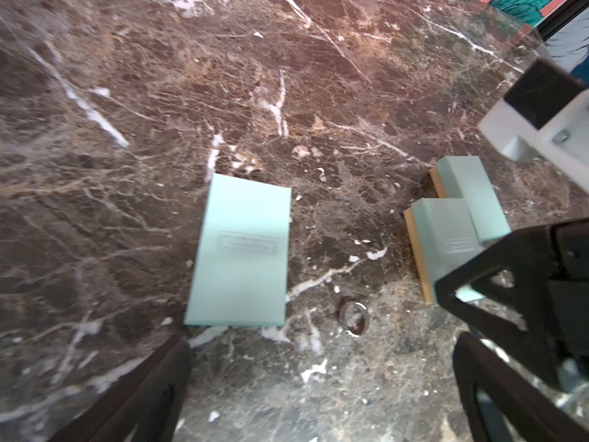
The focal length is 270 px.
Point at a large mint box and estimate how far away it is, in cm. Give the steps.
Location: (239, 276)
Edges: (198, 248), (286, 263)
Span in the image = sqrt((286 - 198)^2 + (263 - 248)^2) = 89 px
Real span ≈ 5.0 cm
Distance = focal length * real span / span in the image = 270 * 5.0 / 89 = 15.2 cm
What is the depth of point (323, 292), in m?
0.20
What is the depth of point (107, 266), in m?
0.15
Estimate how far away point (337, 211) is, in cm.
22.6
